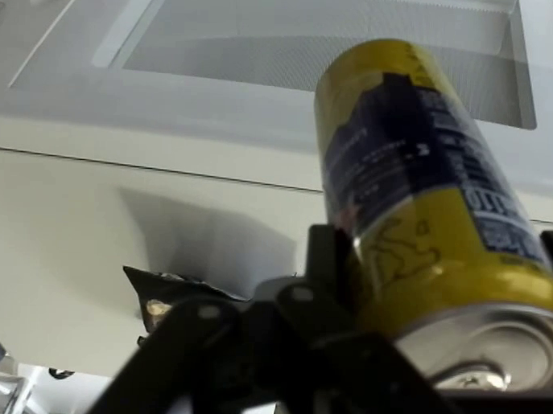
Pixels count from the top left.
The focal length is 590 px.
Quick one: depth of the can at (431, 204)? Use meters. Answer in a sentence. In camera coordinates, the can at (431, 204) has a depth of 0.141m.
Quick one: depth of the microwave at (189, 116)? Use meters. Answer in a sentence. In camera coordinates, the microwave at (189, 116) has a depth of 0.371m.
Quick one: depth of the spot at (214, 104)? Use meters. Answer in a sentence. In camera coordinates, the spot at (214, 104) has a depth of 0.378m.
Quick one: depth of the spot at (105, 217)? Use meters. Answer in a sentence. In camera coordinates, the spot at (105, 217) has a depth of 0.446m.
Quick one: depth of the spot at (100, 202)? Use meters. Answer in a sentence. In camera coordinates, the spot at (100, 202) has a depth of 0.434m.
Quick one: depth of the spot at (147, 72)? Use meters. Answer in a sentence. In camera coordinates, the spot at (147, 72) has a depth of 0.400m.
